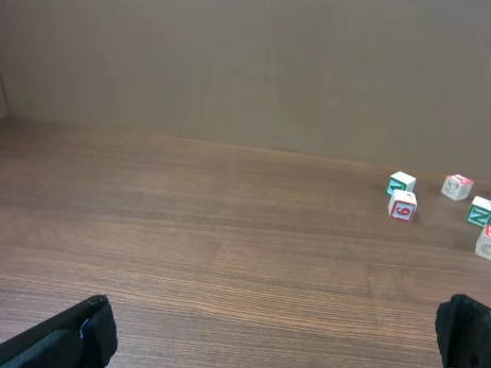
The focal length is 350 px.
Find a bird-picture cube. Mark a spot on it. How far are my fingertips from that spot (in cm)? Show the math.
Where the fingertips would meet: at (279, 313), depth: about 9.5 cm
Bird-picture cube: at (456, 187), depth: about 52.9 cm
Forward = object depth - fingertip depth = 52.9 - 9.5 = 43.4 cm
Right of the fingertips: about 26.8 cm
Down from the fingertips: about -4.1 cm
Straight-line distance = sqrt(forward^2 + right^2 + down^2) = sqrt(43.4^2 + 26.8^2 + (-4.1)^2) = 51.2 cm
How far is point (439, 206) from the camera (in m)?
0.511
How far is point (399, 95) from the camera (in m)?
0.565
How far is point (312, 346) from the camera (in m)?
0.282
